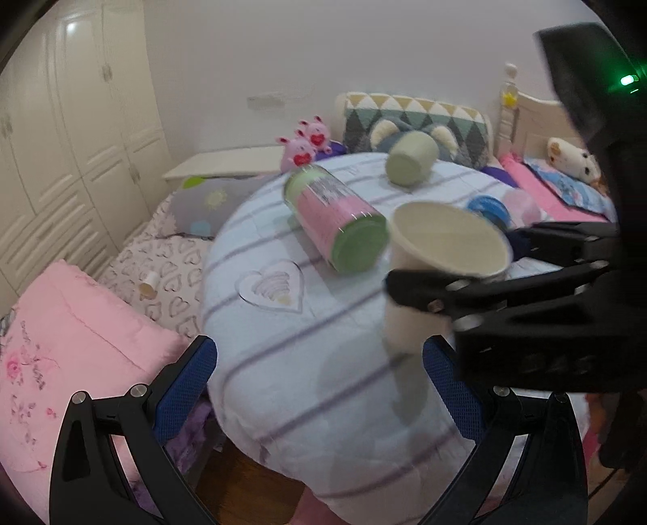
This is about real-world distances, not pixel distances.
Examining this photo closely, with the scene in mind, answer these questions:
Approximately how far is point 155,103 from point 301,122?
1359 mm

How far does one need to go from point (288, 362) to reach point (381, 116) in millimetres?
1052

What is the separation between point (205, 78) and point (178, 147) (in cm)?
60.9

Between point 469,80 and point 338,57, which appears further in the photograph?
point 338,57

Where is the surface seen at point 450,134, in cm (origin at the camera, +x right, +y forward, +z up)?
(52.1, 78.5, 51.8)

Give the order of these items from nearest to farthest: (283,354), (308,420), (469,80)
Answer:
(308,420), (283,354), (469,80)

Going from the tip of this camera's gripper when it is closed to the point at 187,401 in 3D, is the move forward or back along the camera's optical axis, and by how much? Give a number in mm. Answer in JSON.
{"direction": "back", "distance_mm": 56}

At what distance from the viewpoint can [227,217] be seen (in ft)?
3.12

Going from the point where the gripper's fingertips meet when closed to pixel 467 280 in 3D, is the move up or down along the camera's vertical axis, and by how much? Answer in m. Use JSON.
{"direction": "up", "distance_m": 0.029}

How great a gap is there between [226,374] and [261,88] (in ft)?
4.74

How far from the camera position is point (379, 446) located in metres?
0.12

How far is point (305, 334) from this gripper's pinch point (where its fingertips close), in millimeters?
59

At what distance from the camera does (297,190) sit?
0.844 ft

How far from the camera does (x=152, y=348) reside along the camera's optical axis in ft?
1.39

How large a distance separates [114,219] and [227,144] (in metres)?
0.92

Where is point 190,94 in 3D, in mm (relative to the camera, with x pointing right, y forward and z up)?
(-840, 1188, 1127)

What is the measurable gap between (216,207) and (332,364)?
3.179ft

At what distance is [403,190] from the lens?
35.1 cm

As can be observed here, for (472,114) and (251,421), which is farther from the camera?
(472,114)

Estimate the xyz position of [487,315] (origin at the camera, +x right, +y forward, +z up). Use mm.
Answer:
(45, 55, -13)

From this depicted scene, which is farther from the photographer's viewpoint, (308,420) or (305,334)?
(305,334)

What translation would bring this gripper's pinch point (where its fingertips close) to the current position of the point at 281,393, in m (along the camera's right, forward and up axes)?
(-0.025, 0.022, -0.052)

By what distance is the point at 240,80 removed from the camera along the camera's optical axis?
108.7 cm

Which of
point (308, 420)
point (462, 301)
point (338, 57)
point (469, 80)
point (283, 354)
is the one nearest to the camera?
point (462, 301)

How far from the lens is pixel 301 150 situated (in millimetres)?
681

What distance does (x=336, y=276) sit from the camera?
0.23 metres

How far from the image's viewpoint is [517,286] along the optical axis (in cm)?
6.2
